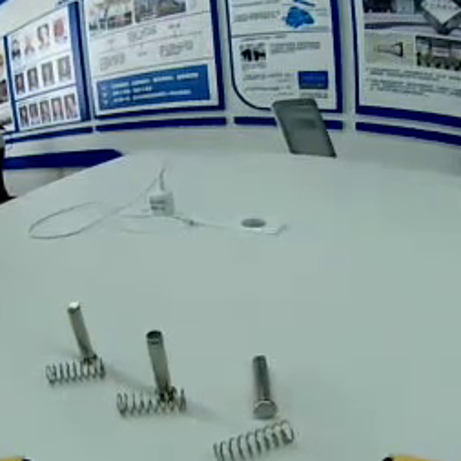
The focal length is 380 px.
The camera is 21.3 cm above the work surface.
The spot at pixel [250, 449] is 0.0 cm above the work surface.
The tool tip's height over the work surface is 9.8 cm.
